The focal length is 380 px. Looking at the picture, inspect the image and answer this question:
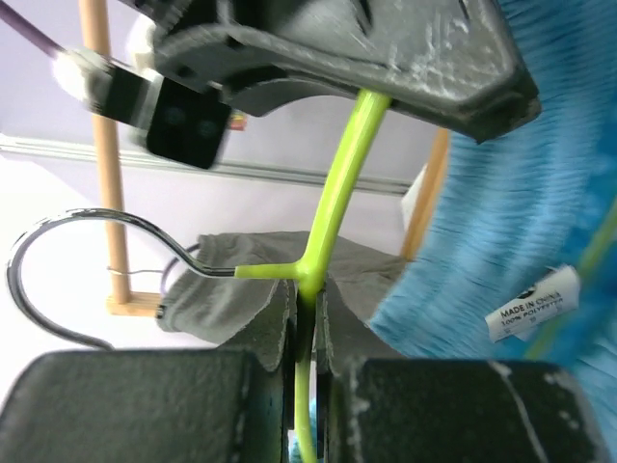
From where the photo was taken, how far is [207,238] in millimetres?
679

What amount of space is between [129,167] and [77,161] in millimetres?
110

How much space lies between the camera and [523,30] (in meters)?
0.12

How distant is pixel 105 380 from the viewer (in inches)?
1.29

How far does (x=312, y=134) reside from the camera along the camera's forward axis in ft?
2.69

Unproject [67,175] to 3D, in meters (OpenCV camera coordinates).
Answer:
(-0.540, -0.127, 0.820)

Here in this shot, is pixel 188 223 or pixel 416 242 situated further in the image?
pixel 188 223

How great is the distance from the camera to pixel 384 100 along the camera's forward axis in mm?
90

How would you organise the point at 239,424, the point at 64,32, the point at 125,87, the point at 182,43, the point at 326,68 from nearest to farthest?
1. the point at 239,424
2. the point at 326,68
3. the point at 182,43
4. the point at 125,87
5. the point at 64,32

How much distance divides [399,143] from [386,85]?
0.79 meters

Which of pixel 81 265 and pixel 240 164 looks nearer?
pixel 81 265

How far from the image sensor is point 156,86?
0.17 metres

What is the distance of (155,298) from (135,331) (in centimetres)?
11.9

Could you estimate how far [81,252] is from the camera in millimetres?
756

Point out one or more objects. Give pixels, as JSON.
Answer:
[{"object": "hanger", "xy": [333, 203]}, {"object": "metal hook", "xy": [89, 213]}]

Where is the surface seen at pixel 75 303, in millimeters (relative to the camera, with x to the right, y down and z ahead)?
(-450, 133, 706)

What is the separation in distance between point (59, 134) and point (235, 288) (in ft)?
2.06

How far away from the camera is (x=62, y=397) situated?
0.104 feet
